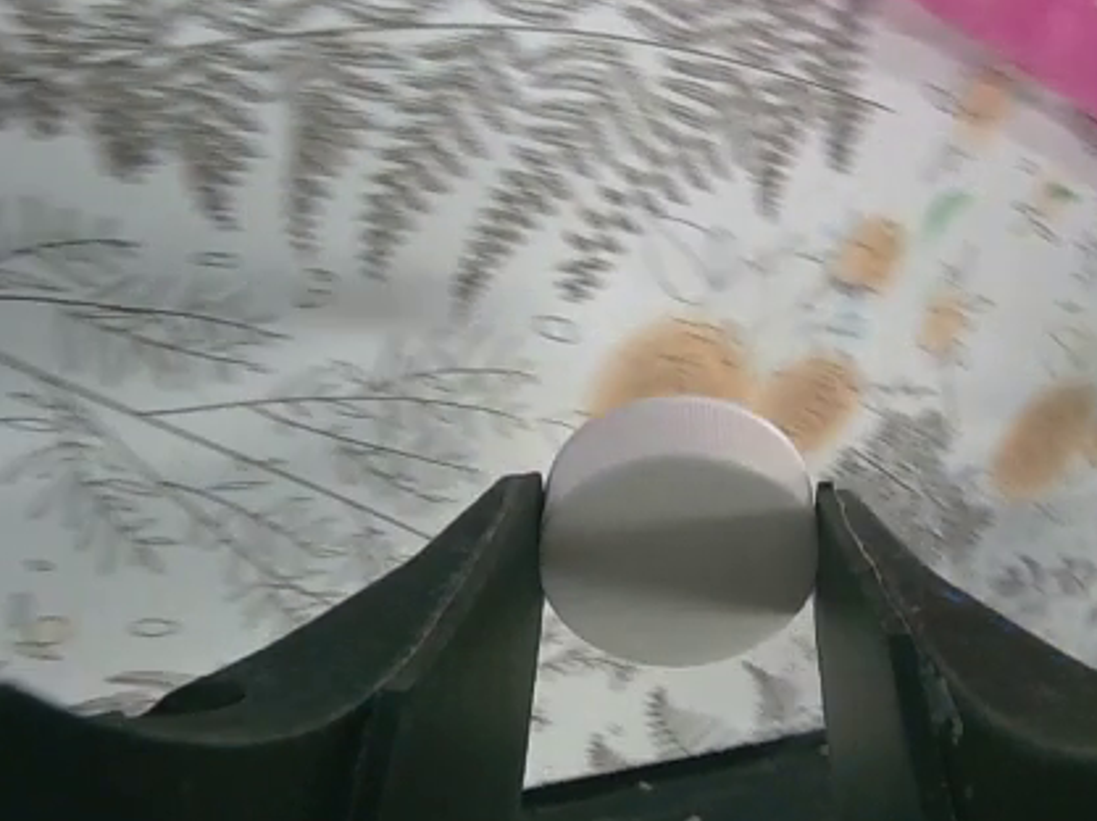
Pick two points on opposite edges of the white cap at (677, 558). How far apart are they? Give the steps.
True size ≈ 3.8 cm
Endpoints: (677, 398), (677, 664)
Size in pixels = 664 - 398 = 266 px
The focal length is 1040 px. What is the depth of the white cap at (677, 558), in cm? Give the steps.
Depth = focal length * true size / size in pixels = 1040 * 3.8 / 266 = 14.9 cm
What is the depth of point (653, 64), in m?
0.181
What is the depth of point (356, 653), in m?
0.085
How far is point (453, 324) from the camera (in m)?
0.185
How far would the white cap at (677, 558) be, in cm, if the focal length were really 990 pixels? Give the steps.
Depth = focal length * true size / size in pixels = 990 * 3.8 / 266 = 14.1 cm
